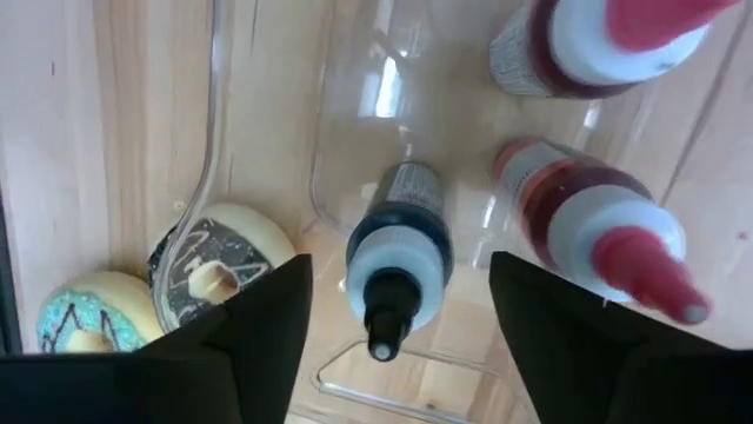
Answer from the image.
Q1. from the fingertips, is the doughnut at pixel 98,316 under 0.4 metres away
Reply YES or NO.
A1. YES

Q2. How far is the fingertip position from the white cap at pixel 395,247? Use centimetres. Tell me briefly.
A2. The distance separating the white cap at pixel 395,247 from the fingertips is 1.4 centimetres.

